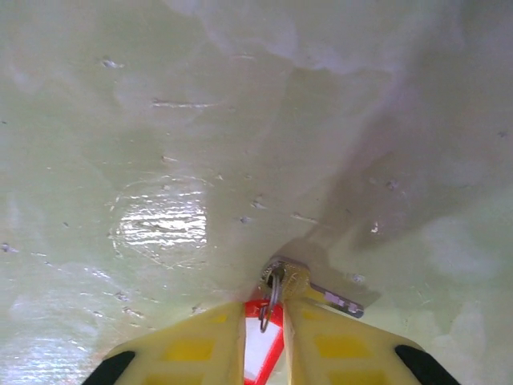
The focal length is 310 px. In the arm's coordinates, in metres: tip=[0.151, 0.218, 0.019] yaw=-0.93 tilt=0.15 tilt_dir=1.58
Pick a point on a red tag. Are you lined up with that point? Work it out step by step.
Red tag: at (264, 346)
Going straight down, the gripper lands at: (266, 300)
Error right in the image ≈ -0.001 m
Error up in the image ≈ -0.021 m
Image right, in the arm's axes = (cos(yaw), sin(yaw)) = (cos(-0.93), sin(-0.93)) = (0.598, -0.802)
Image up, in the arm's axes = (-sin(yaw), cos(yaw)) = (0.802, 0.598)
Move = error right · image right + error up · image up = -0.001 · (0.598, -0.802) + (-0.021) · (0.802, 0.598) = (-0.017, -0.012) m
Target = tip + move = (0.151, 0.218) + (-0.017, -0.012) = (0.134, 0.206) m
Length of the move = √((-0.017)² + (-0.012)²) = 0.021 m
Lined up (within 0.02 m)? 0.021 ≥ 0.02, so no
